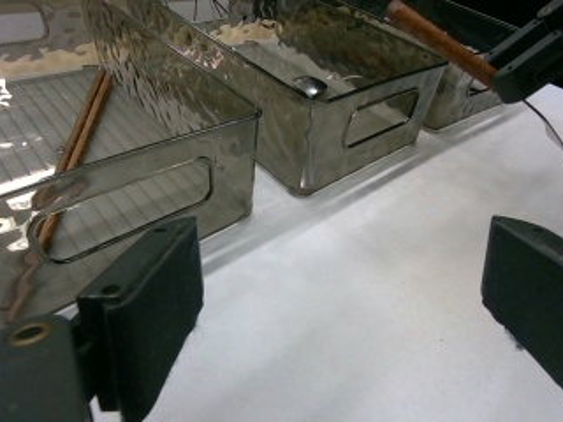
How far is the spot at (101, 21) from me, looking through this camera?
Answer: 0.333 m.
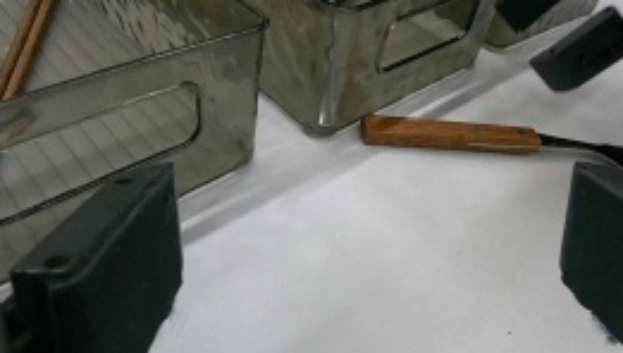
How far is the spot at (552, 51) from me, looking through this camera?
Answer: 0.223 m.
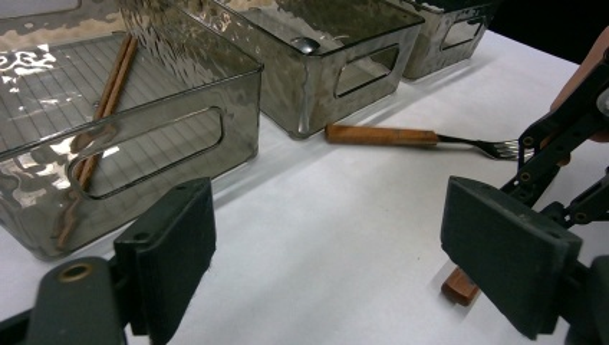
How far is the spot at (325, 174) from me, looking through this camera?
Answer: 0.240 m.
